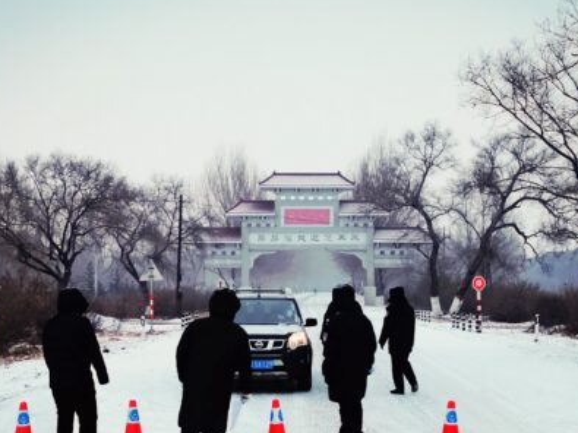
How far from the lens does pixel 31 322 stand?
2877cm

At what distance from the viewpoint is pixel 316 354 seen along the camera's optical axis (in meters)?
22.9

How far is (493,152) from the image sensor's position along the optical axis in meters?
49.8

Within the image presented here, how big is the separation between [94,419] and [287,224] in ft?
231

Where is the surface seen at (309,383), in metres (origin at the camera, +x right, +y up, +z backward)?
(0.36, -2.89, -14.40)

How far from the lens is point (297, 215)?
78.8 meters

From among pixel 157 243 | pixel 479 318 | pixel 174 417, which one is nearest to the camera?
pixel 174 417

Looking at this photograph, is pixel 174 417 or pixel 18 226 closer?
pixel 174 417

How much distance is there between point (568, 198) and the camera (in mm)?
26178

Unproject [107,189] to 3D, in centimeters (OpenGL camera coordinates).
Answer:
(-1127, 168, -5247)

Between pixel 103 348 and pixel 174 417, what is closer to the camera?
pixel 174 417

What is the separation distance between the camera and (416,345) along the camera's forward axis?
2677 centimetres

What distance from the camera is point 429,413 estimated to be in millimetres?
11894

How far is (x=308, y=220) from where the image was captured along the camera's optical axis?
78.7 m

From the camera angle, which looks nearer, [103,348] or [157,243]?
[103,348]

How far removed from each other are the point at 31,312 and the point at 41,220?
80.1 ft

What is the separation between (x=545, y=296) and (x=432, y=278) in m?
11.1

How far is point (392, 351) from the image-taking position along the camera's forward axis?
45.1ft

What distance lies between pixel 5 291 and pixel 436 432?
20.1 m

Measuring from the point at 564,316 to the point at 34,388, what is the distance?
108ft

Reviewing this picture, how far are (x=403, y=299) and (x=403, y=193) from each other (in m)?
43.3

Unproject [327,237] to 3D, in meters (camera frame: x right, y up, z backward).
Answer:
(3.58, -1.99, -78.28)

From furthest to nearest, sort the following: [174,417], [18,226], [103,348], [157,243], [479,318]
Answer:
[157,243], [18,226], [479,318], [103,348], [174,417]
